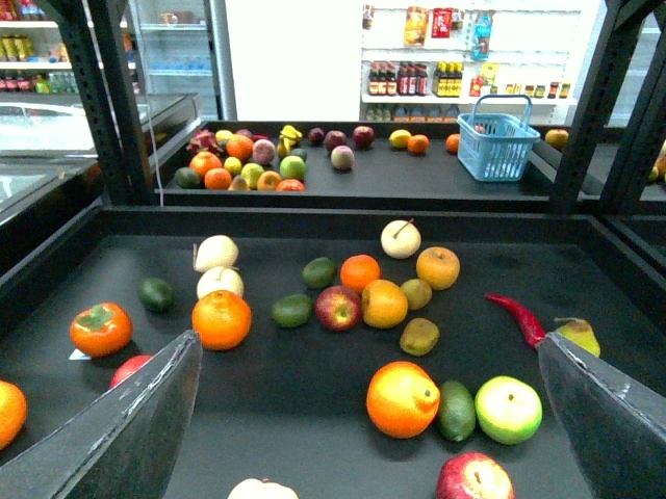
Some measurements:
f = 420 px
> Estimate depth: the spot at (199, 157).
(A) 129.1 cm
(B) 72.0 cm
(A)
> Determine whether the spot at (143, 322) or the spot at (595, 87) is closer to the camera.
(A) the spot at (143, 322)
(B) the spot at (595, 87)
(A)
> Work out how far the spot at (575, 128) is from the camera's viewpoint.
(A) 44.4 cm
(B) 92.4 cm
(B)
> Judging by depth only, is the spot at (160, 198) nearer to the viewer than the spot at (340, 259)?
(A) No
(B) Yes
(A)
